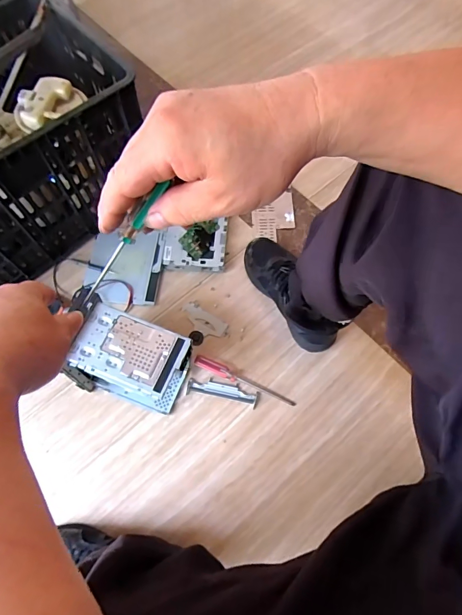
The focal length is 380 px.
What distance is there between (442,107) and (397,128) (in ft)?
0.082

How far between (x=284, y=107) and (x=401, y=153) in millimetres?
79

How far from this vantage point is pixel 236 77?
44.09 inches

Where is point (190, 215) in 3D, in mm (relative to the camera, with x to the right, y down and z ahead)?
(-25, -56, 230)

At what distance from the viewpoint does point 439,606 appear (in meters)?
0.271

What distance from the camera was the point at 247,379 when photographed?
0.722 m

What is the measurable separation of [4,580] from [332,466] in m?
0.607

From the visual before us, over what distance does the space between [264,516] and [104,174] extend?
694 millimetres

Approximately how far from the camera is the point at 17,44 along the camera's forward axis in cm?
67.3

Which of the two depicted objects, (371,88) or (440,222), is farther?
(440,222)

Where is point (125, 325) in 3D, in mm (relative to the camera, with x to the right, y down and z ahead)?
(-158, 27, 566)

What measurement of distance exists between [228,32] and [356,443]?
118.3 cm

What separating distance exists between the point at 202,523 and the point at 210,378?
0.798ft

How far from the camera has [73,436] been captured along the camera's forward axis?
694 mm

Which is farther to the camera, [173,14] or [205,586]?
[173,14]

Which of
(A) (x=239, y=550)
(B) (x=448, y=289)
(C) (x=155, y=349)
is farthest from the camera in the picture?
(A) (x=239, y=550)

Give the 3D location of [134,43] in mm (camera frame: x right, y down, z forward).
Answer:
(-276, -753, 1078)

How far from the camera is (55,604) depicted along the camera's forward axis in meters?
0.142

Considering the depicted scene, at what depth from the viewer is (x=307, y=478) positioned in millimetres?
655

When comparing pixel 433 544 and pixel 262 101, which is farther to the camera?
pixel 433 544

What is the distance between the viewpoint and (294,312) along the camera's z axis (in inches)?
24.45

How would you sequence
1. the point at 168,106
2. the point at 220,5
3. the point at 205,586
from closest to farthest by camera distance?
1. the point at 168,106
2. the point at 205,586
3. the point at 220,5

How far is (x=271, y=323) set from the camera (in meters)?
0.766
